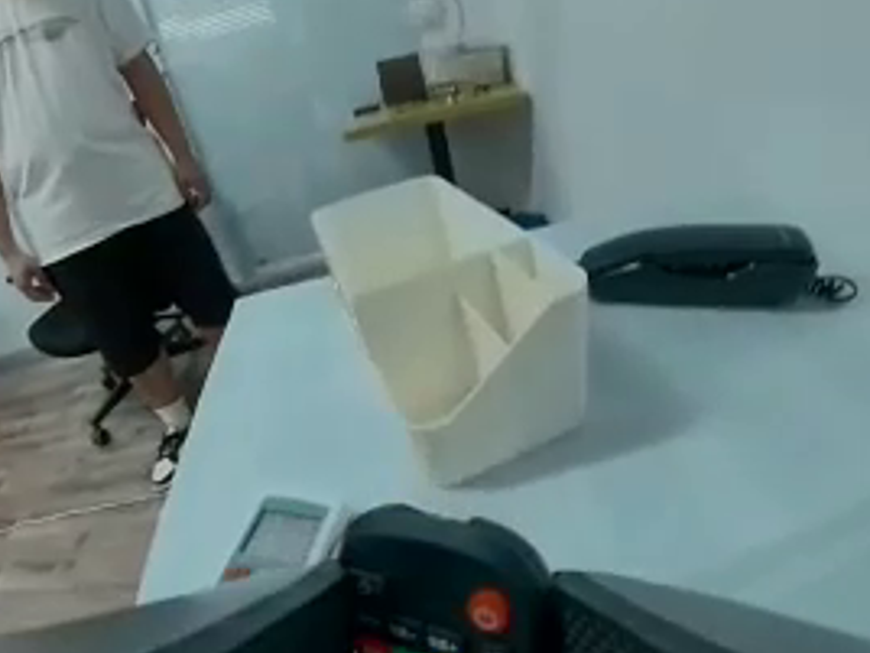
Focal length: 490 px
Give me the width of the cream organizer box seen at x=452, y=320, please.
5.4 inches

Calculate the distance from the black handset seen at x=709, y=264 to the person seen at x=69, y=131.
47.1 inches

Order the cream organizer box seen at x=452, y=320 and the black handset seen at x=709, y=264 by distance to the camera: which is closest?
the cream organizer box

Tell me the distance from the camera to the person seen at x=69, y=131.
33.5 inches

